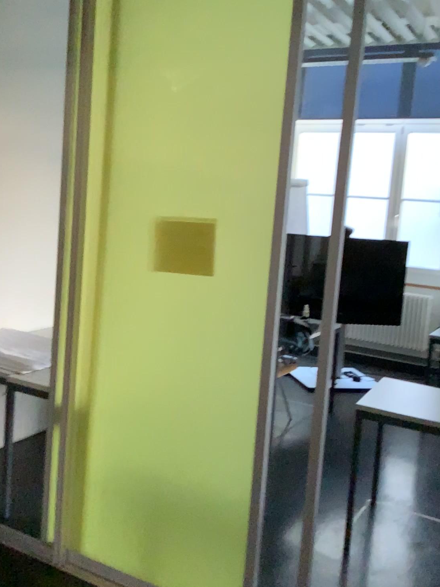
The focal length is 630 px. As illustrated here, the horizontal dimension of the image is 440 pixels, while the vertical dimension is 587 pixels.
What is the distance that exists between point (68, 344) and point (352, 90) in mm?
1570

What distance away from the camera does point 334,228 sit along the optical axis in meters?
2.22

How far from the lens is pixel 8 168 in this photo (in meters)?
3.85

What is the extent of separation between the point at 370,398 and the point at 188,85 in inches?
71.7

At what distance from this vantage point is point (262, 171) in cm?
231

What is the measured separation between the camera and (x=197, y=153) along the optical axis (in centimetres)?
242

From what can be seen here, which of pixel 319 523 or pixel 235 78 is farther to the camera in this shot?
pixel 319 523

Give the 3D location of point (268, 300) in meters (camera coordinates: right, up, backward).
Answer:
(0.18, -0.02, -2.35)

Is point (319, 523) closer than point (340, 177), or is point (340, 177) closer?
point (340, 177)

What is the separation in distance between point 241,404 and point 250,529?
0.47 metres

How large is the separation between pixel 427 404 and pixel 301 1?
212 centimetres

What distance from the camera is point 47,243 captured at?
431 centimetres

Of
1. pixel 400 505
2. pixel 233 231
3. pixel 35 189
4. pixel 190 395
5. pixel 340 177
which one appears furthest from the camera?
pixel 35 189

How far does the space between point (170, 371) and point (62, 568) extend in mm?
1049

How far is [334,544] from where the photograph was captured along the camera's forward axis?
3279mm

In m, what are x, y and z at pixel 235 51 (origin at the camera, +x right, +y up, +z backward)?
(0.06, 0.90, -2.30)

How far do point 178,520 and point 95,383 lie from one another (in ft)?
2.17

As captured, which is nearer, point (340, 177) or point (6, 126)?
point (340, 177)

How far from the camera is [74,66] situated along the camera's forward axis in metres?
2.59

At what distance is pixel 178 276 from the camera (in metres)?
2.51

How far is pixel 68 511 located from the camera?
2854 millimetres

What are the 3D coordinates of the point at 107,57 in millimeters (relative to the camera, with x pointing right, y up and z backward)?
(-468, 980, -2573)

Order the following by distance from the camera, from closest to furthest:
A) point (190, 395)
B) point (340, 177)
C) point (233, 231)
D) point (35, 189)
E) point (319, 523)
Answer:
point (340, 177) < point (233, 231) < point (190, 395) < point (319, 523) < point (35, 189)
